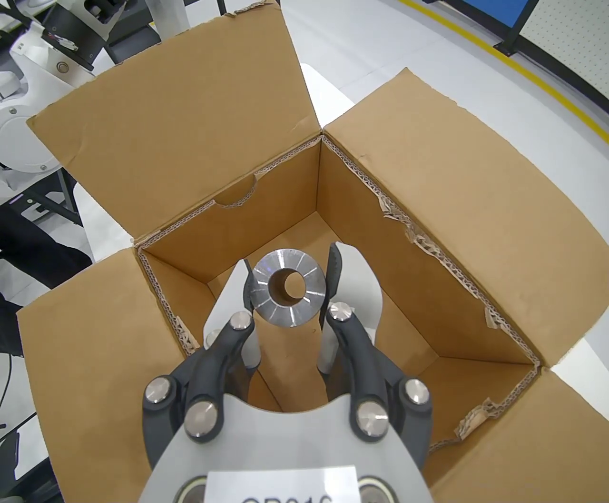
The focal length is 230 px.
**what is distance of the point at (238, 231) to the camera
1) 55 centimeters
2) 17 centimeters
3) 31 centimeters
4) 97 centimeters**
3

**what is distance of the point at (478, 334) to the camera
1) 40 centimeters
2) 22 centimeters**
2

**what is distance of the point at (529, 385) to the camera
1) 5 centimeters
2) 32 centimeters
3) 10 centimeters
4) 18 centimeters**
4

**what is distance of the point at (163, 266) to the camera
1) 7 centimeters
2) 13 centimeters
3) 25 centimeters
4) 49 centimeters**
3

**what is distance of the point at (335, 66) to the camera
1) 90 centimeters
2) 58 centimeters
3) 140 centimeters**
3

